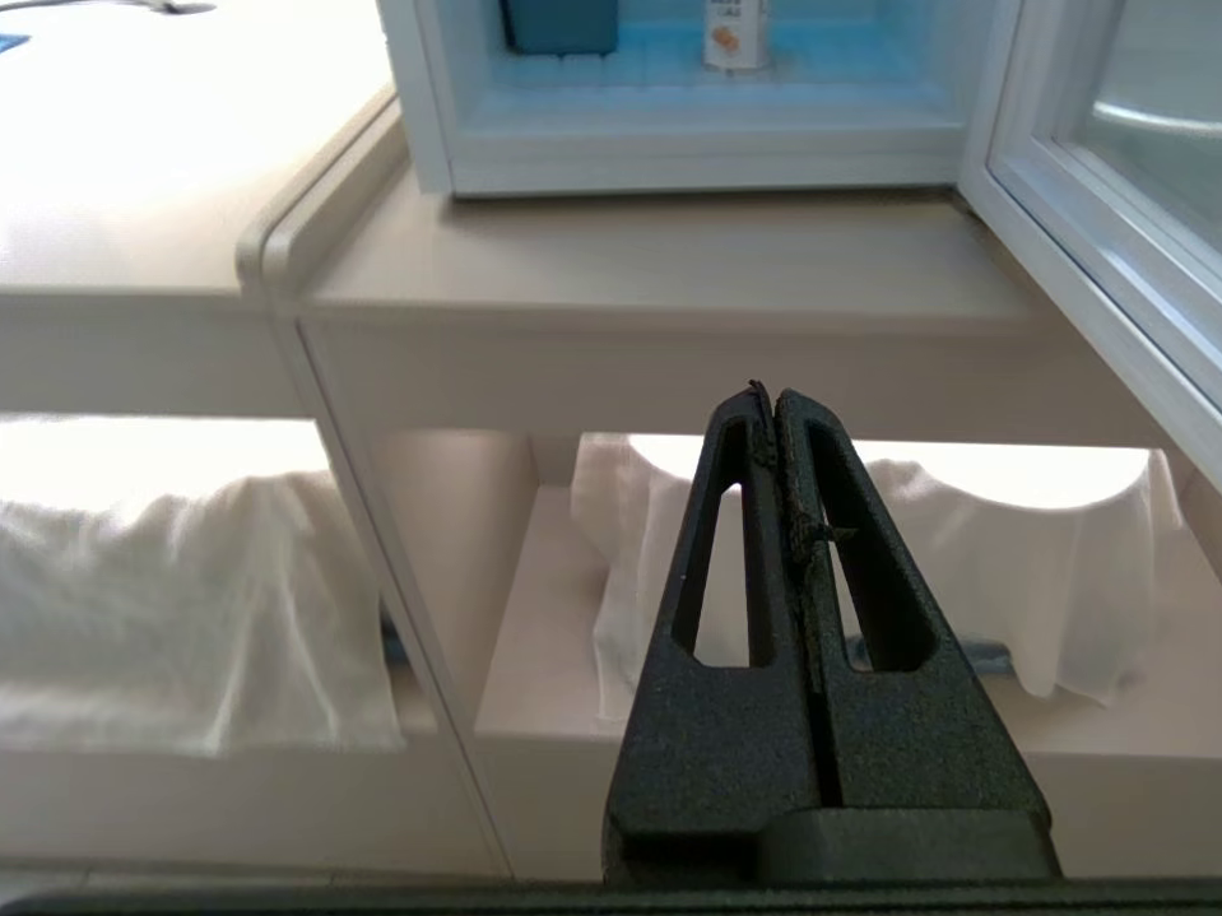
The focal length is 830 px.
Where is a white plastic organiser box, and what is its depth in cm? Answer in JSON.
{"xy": [630, 119], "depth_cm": 52.6}
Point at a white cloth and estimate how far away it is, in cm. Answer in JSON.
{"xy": [131, 594], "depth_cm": 79.8}
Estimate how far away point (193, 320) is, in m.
0.481
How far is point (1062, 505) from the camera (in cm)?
69.0
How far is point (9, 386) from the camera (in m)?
0.517
